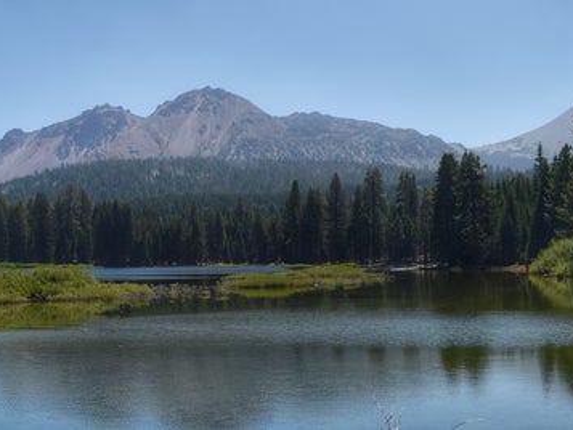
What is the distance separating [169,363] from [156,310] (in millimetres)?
20666

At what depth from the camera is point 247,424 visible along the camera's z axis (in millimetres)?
16103

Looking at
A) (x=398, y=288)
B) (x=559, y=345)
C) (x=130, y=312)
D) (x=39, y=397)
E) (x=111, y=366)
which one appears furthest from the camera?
(x=398, y=288)

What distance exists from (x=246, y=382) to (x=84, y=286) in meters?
35.3

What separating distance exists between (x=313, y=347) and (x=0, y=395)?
11844 millimetres

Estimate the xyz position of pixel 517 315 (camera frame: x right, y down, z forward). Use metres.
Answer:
(10.79, 4.71, 39.77)

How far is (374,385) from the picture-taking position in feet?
67.2

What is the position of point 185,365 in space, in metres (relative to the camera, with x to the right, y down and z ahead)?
(-2.93, 4.34, 23.71)

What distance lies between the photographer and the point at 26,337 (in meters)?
30.7

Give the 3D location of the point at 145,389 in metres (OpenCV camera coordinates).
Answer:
(-3.44, 4.24, 19.88)

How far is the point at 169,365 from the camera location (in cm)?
2374

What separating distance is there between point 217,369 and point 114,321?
1587 centimetres

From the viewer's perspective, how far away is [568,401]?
18646mm

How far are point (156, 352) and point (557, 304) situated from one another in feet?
90.1

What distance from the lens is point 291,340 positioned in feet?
98.3

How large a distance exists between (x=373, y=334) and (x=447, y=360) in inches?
279

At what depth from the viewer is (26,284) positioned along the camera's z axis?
5169 cm

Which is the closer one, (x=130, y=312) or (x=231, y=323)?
(x=231, y=323)

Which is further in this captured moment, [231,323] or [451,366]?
[231,323]

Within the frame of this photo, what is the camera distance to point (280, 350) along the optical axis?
27.2 m

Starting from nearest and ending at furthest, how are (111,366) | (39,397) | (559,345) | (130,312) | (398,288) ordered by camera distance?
(39,397) → (111,366) → (559,345) → (130,312) → (398,288)

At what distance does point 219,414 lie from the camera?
17.0 metres

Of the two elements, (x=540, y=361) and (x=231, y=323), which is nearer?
(x=540, y=361)
